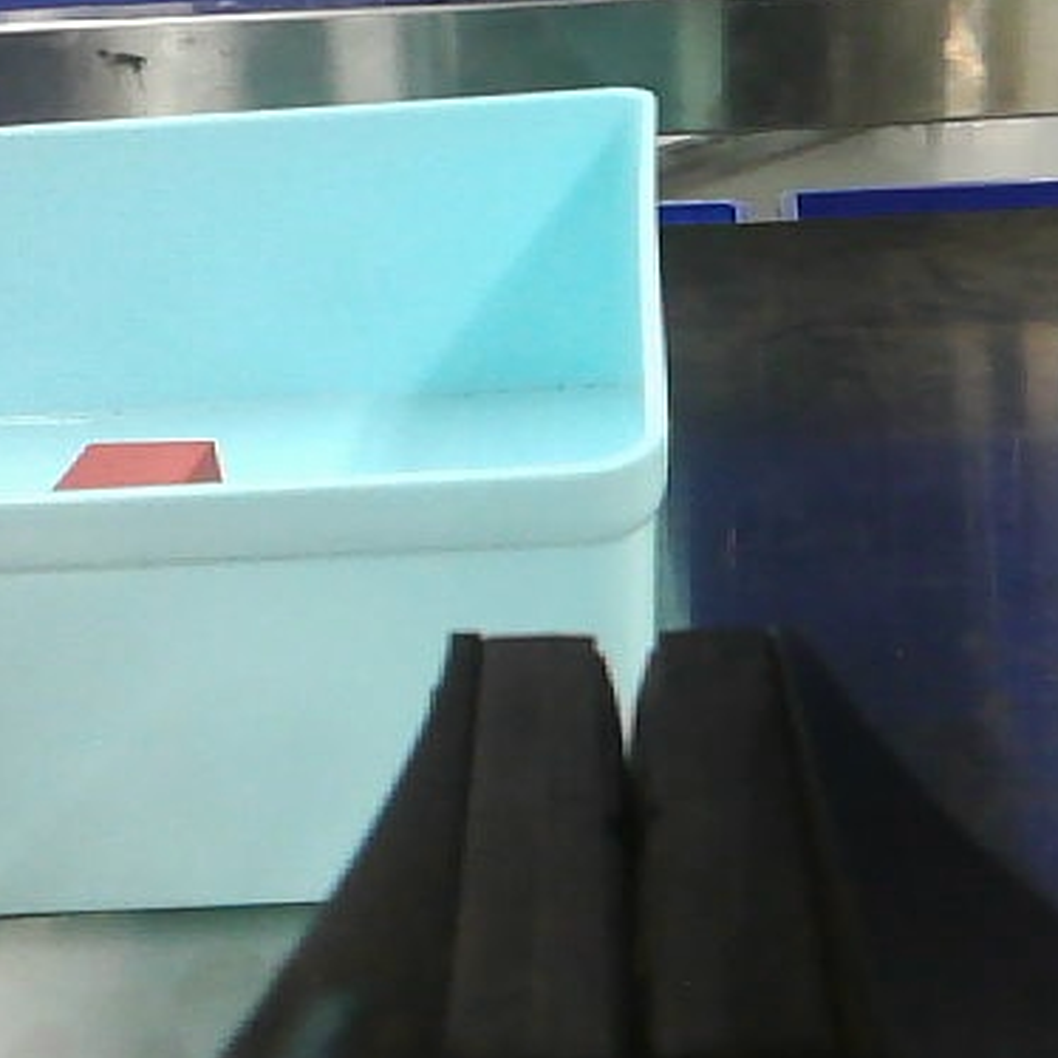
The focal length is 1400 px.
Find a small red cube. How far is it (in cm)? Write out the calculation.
Location: (140, 465)
Opposite edges: (68, 467), (218, 461)
Size in the image = sqrt((218 - 68)^2 + (467 - 461)^2) = 150 px
True size: about 3.8 cm
Depth = focal length * true size / size in the image = 1400 * 3.8 / 150 = 35.5 cm
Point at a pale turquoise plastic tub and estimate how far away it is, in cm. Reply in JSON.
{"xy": [199, 674], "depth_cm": 24.2}
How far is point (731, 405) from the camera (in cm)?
46.6
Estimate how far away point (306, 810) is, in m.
0.258
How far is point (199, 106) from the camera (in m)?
0.609
